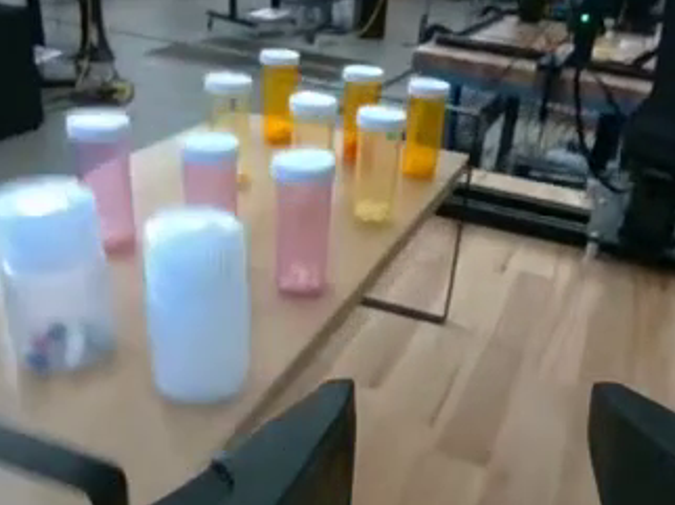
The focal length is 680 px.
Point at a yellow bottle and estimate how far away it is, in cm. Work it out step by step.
Position in the image: (430, 91)
Endpoints: (422, 178), (430, 77)
Size in pixels = sqrt((430 - 422)**2 + (178 - 77)**2) = 101 px
Actual size ~ 6.5 cm
Distance = focal length * actual size / size in pixels = 680 * 6.5 / 101 = 43.8 cm
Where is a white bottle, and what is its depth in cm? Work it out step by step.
Position in the image: (198, 304)
Endpoints: (197, 208), (197, 403)
Size in pixels = 403 - 208 = 195 px
Actual size ~ 6.5 cm
Distance = focal length * actual size / size in pixels = 680 * 6.5 / 195 = 22.7 cm
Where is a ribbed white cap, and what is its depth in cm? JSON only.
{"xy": [380, 116], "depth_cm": 35.5}
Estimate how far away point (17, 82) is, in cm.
309.4
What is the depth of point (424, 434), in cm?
45.1
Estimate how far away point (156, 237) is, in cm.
21.0
